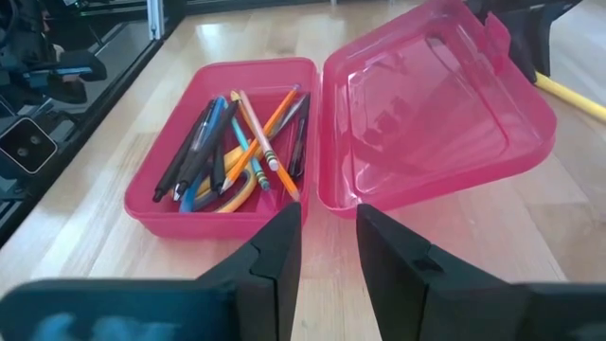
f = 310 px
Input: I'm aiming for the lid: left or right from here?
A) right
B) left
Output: A)
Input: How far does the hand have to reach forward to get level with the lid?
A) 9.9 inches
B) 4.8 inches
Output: B)
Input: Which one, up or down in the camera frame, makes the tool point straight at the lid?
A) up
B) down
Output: A)
